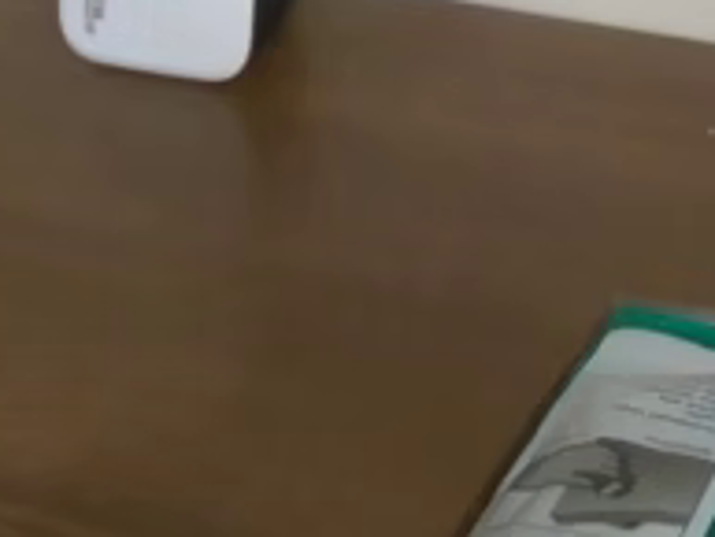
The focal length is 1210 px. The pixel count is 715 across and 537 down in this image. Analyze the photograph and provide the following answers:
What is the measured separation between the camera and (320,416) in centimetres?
36.6

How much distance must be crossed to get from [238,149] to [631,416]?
21.9 cm

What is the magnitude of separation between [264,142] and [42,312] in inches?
5.25

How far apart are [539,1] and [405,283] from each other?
0.256 meters

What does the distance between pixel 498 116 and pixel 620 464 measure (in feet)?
0.785

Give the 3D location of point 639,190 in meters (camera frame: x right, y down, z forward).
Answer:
(0.115, -0.032, 0.480)

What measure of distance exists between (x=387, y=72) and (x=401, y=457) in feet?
0.819

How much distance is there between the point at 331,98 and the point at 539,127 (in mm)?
93

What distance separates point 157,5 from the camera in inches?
20.63

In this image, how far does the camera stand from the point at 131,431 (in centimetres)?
36.0

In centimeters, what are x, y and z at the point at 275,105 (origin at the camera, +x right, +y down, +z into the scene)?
(-3.4, -7.2, 52.5)

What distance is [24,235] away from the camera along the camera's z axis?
1.439ft

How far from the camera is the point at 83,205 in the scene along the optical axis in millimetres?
456

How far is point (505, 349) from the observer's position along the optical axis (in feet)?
1.295

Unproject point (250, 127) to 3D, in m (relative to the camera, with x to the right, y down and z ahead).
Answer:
(-0.044, -0.060, 0.508)

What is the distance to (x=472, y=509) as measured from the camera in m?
0.338

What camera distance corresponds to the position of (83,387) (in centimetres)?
37.5

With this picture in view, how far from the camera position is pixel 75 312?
404 mm
